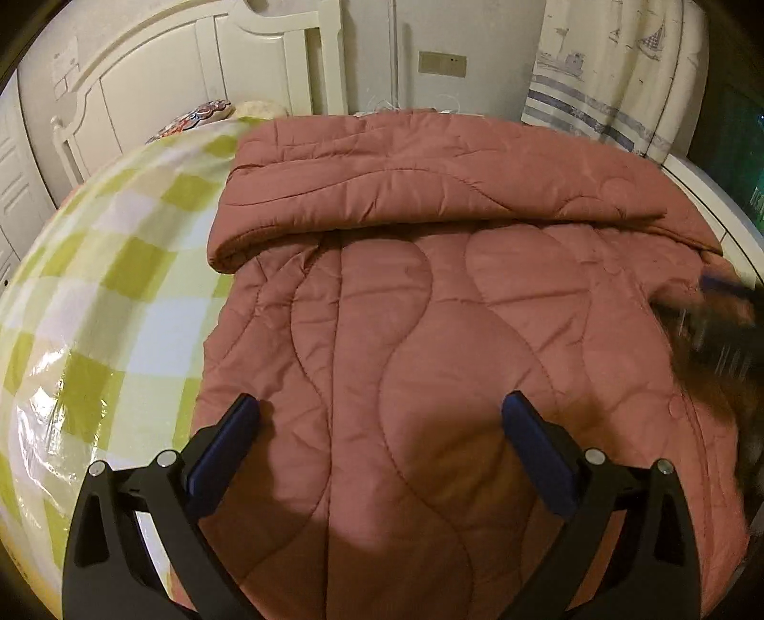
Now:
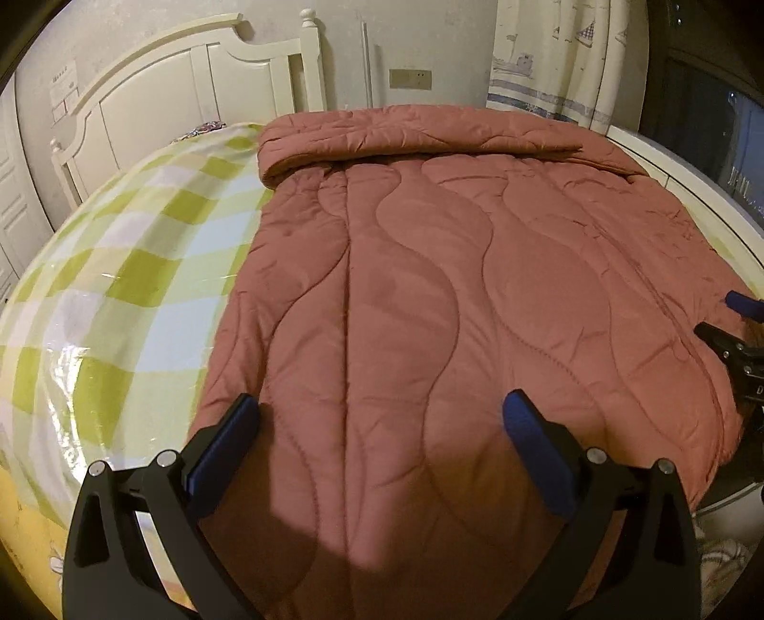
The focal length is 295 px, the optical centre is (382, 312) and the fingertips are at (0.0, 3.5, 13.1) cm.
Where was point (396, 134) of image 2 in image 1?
[431, 189]
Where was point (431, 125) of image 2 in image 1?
[487, 172]
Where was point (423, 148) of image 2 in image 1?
[472, 215]
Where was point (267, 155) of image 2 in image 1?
[223, 214]
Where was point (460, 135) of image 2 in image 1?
[529, 196]
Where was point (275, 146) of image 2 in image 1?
[240, 192]
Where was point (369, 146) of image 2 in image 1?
[384, 213]
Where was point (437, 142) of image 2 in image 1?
[495, 207]
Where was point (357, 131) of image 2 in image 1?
[366, 175]
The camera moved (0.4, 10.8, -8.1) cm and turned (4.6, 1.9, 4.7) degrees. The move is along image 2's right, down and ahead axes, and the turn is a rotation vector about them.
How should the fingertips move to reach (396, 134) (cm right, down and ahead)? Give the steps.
Same point in image 1: (431, 189)
Lens distortion: too large to triangulate
Estimated depth ≈ 23.6 cm
Right of the camera ≈ 1.3 cm
Down from the camera ≈ -16.4 cm
From the fingertips = (right, down, depth) − fingertips = (1.3, -16.4, 23.6) − (0.0, 3.5, 13.1) = (1.3, -19.9, 10.5) cm
If I closed now, would that point be between the fingertips? no
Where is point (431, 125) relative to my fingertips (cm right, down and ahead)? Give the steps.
Same point in image 1: (487, 172)
Lens distortion: too large to triangulate
Estimated depth ≈ 24.8 cm
Right of the camera ≈ 4.9 cm
Down from the camera ≈ -18.7 cm
From the fingertips = (right, down, depth) − fingertips = (4.9, -18.7, 24.8) − (0.0, 3.5, 13.1) = (4.9, -22.2, 11.7) cm
If I closed now, would that point be between the fingertips? no
